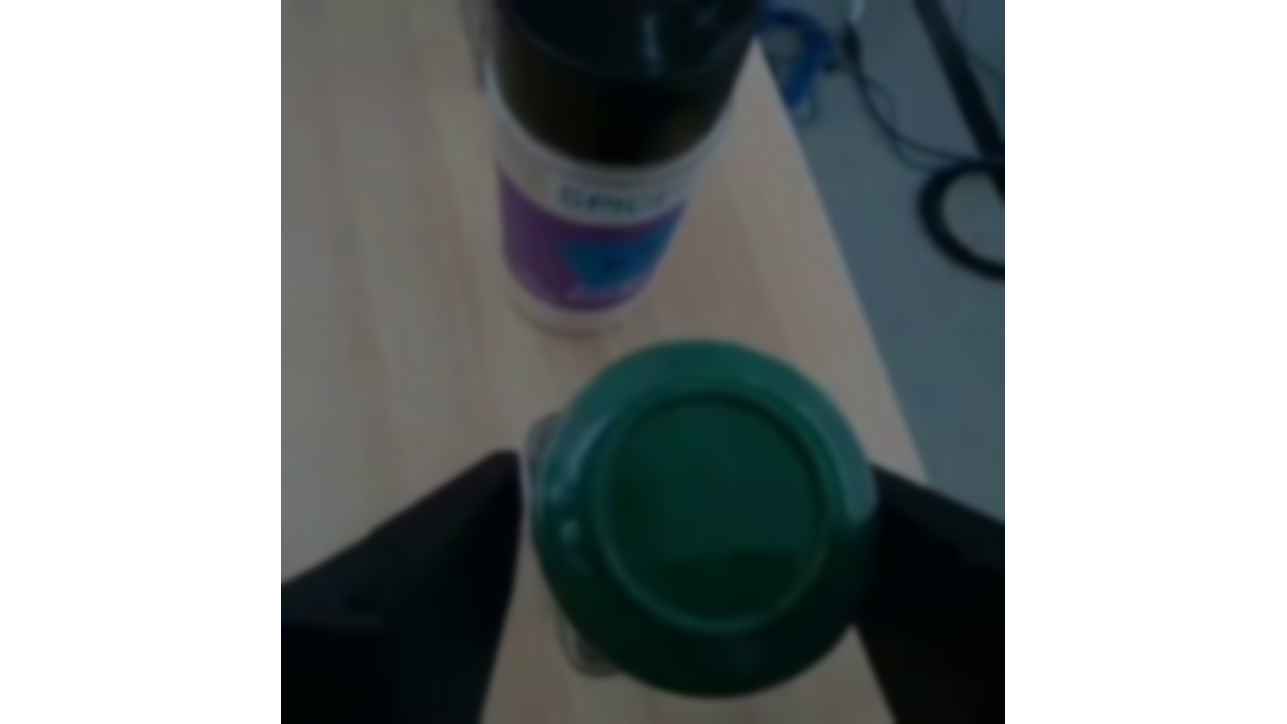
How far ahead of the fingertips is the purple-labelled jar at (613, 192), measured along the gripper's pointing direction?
0.034 m.
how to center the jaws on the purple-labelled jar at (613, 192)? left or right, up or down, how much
Left by 0.010 m, up by 0.043 m.
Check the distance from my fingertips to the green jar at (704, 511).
0.029 m.
